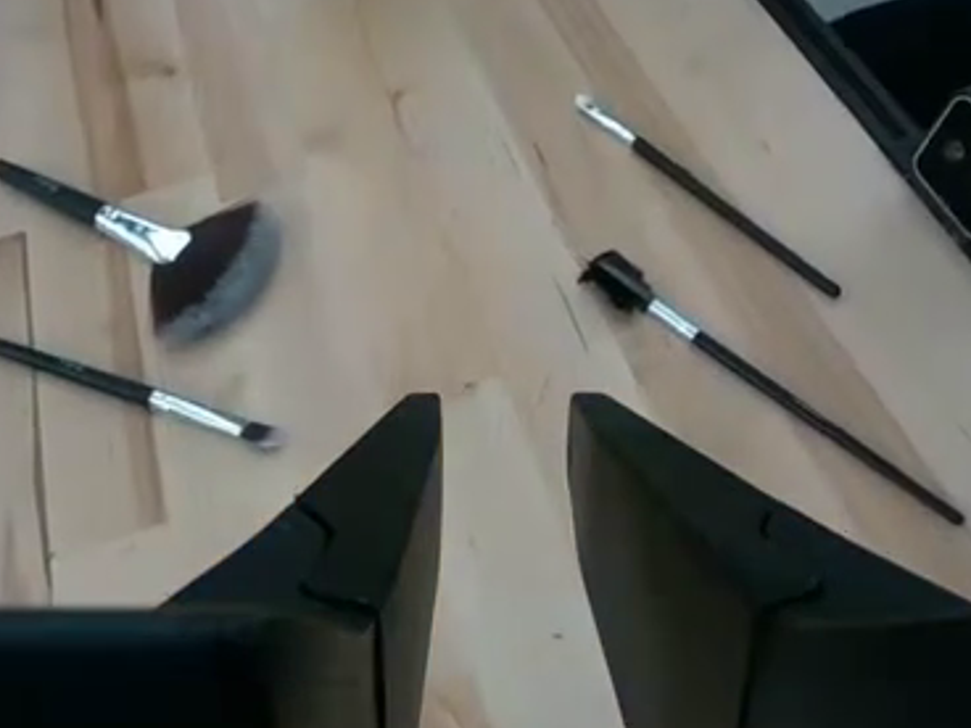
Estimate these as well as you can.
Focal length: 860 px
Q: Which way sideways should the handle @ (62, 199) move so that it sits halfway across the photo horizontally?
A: Right.
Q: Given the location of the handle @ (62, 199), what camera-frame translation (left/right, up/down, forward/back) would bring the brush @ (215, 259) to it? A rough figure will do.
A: 8 centimeters left, 3 centimeters up, 4 centimeters forward.
